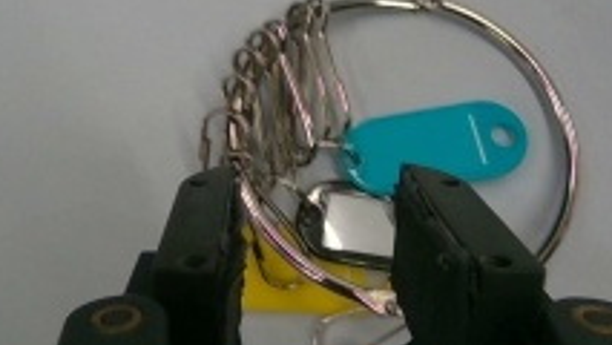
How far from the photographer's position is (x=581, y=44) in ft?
0.57

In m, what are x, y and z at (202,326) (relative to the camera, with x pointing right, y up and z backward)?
(-0.013, -0.019, -0.074)

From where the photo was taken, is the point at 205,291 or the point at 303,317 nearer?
the point at 205,291

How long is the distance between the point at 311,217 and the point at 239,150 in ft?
0.08

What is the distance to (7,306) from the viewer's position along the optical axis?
0.17 meters

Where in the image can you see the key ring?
(406, 145)

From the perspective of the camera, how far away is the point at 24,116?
0.18 meters

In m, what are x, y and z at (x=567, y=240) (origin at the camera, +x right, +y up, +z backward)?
(0.068, -0.018, -0.166)

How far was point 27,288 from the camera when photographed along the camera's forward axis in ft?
0.55

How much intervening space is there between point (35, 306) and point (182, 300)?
11.4cm

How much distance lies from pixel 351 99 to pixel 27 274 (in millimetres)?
103

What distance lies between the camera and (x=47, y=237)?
0.560 ft

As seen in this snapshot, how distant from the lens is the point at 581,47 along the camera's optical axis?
6.83 inches

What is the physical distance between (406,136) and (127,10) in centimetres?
8.8

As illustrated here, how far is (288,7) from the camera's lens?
0.583 ft

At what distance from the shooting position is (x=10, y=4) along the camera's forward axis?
7.14 inches

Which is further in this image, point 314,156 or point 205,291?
point 314,156
